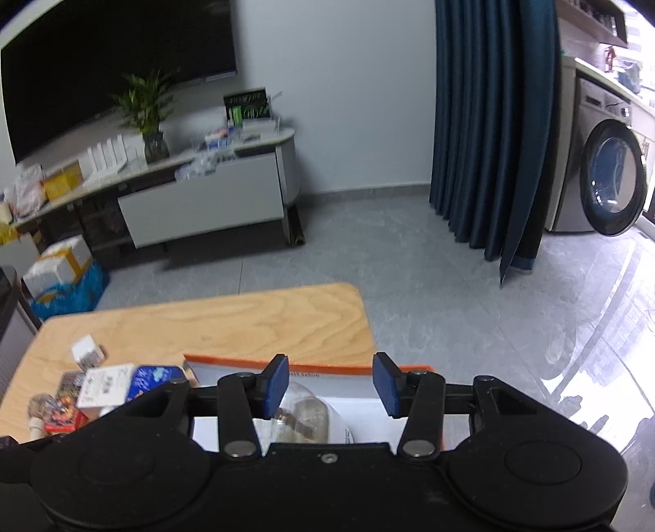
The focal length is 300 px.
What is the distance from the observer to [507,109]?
2.430 ft

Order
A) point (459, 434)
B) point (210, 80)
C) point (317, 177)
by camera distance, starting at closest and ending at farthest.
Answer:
point (459, 434), point (210, 80), point (317, 177)

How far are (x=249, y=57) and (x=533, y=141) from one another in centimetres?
116.8

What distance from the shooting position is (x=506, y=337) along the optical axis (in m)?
0.796

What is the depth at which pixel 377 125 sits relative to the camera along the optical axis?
1.321 m

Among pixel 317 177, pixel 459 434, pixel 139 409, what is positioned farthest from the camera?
pixel 317 177

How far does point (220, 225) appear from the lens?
103.8cm

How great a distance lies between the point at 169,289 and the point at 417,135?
1.357 metres

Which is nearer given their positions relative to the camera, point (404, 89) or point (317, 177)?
point (404, 89)

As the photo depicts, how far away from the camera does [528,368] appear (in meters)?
0.701

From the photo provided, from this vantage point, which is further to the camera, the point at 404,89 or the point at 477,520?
the point at 404,89

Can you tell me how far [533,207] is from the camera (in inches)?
31.83

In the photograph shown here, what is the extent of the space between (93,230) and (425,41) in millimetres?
1762

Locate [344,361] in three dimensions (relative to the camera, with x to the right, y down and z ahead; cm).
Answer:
(1.6, 7.8, 31.2)

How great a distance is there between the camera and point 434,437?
2.38 inches

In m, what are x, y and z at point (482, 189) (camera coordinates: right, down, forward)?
(0.570, -0.363, 0.995)

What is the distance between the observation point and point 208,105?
1136 millimetres

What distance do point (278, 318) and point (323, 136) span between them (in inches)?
48.15

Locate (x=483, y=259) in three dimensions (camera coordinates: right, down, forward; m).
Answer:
(0.616, -0.111, 1.107)

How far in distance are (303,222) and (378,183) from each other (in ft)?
1.519

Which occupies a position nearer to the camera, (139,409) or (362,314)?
(139,409)

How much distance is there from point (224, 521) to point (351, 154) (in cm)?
154.4

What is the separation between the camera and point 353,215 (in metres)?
1.445
